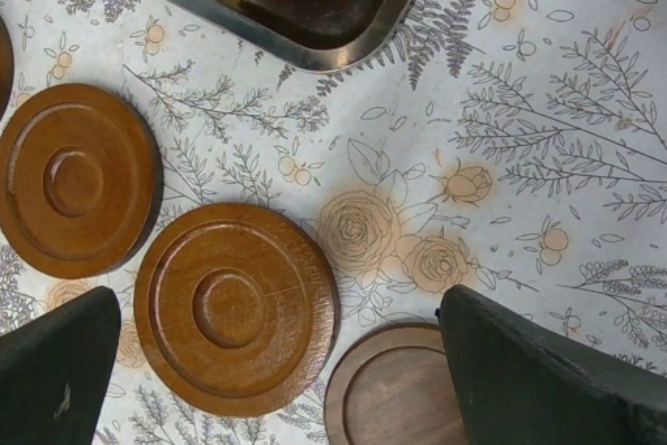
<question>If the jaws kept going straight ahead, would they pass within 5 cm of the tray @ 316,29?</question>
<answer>yes</answer>
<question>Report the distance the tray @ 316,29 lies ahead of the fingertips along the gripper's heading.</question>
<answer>Roughly 171 mm.</answer>
